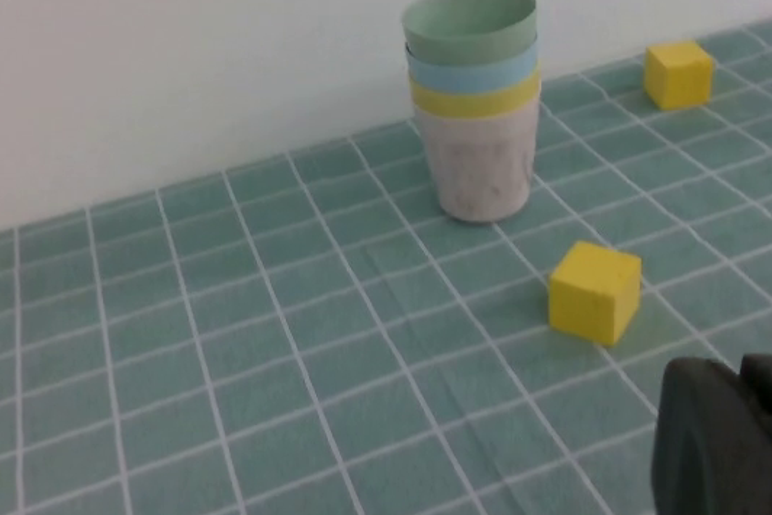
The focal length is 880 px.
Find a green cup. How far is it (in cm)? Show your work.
Pixel: (466, 25)
Opposite edges: (402, 24), (534, 24)
Size in the image = 534 - 402 = 132 px
Physical size ~ 7.6 cm
Distance from the camera = focal length * physical size / size in the image = 880 * 7.6 / 132 = 50.7 cm
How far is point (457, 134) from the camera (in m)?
0.53
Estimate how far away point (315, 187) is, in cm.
64.7
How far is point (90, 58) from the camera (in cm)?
60.3
